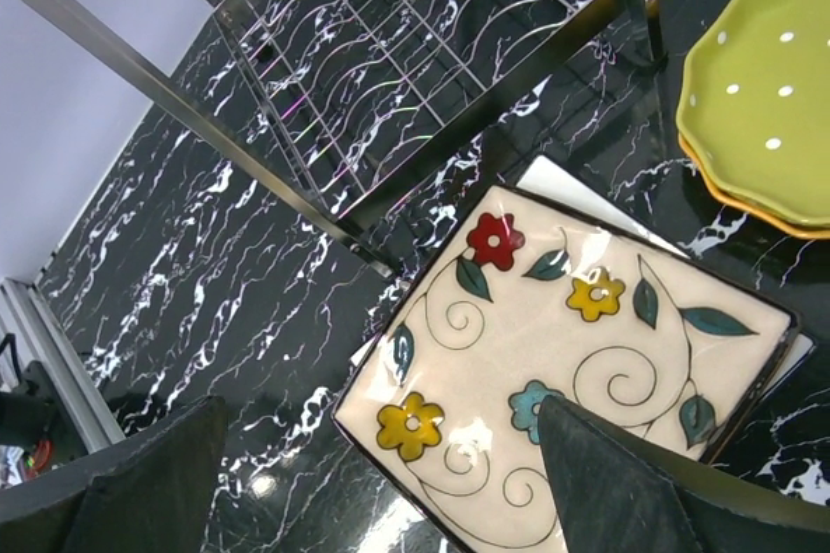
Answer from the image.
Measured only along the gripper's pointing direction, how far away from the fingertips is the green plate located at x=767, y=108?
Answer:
0.241 metres
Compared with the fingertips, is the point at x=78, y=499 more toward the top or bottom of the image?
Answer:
bottom
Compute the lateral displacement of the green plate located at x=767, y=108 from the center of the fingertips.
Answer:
right 0.237 metres
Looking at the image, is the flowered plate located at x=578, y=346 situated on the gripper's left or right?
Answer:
right
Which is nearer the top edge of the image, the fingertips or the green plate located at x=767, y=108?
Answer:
the green plate located at x=767, y=108
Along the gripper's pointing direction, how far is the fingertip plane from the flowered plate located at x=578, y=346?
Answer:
0.130 metres
